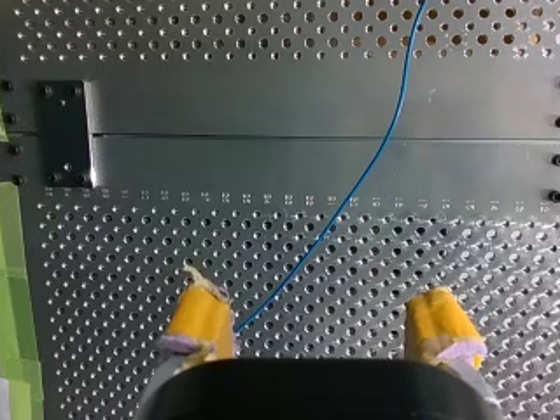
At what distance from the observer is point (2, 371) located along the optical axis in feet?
1.947

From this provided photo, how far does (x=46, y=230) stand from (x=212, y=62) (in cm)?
24.1

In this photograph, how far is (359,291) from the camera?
1.580 feet

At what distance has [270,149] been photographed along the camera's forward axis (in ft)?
1.556

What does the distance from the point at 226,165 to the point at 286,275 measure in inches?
4.58

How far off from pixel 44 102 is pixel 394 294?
372 millimetres

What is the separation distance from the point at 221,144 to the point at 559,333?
0.344 metres

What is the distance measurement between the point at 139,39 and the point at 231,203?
0.166 metres

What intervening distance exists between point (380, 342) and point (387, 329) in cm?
1.5

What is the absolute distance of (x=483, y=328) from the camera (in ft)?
1.515

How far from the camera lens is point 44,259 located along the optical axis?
550 millimetres

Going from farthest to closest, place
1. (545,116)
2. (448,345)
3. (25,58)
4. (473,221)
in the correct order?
(25,58) → (473,221) → (545,116) → (448,345)

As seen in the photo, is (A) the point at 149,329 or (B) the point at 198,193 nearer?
(B) the point at 198,193

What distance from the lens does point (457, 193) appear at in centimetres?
44.4

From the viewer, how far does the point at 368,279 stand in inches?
18.80

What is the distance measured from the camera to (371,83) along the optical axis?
44.3cm

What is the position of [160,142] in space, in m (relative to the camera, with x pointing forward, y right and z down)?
(0.497, -0.110, -0.062)

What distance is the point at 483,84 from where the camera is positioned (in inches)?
16.64

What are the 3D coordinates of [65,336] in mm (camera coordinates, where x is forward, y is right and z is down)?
(564, -223, 133)

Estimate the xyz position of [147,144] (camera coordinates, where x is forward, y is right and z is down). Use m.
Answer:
(0.500, -0.122, -0.061)

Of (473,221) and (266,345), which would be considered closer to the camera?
(473,221)

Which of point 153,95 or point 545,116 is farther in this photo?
point 153,95

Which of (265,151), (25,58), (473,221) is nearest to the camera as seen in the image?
(473,221)
